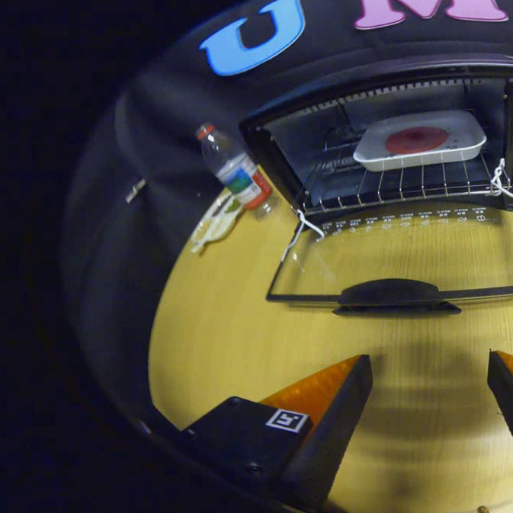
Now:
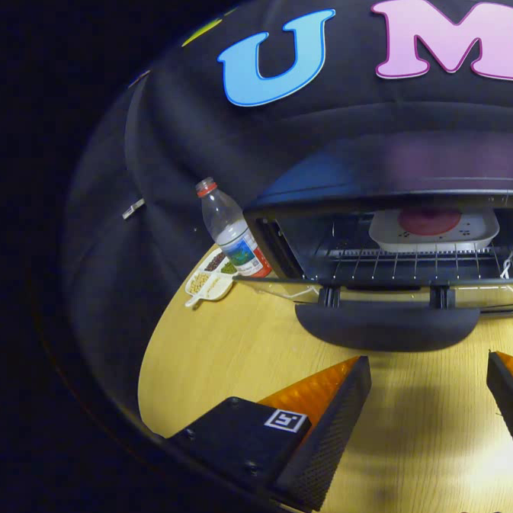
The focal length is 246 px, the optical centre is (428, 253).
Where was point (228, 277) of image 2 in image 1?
[230, 215]
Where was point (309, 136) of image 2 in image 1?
[296, 88]
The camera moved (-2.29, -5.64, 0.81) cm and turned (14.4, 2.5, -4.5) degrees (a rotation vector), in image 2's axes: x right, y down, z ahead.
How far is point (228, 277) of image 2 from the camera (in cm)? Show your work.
In image 1: (230, 215)
Lens distortion: too large to triangulate
Estimated depth ≈ 32.4 cm
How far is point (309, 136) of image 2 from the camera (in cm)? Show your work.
In image 1: (296, 88)
Lens distortion: too large to triangulate
Estimated depth ≈ 49.8 cm
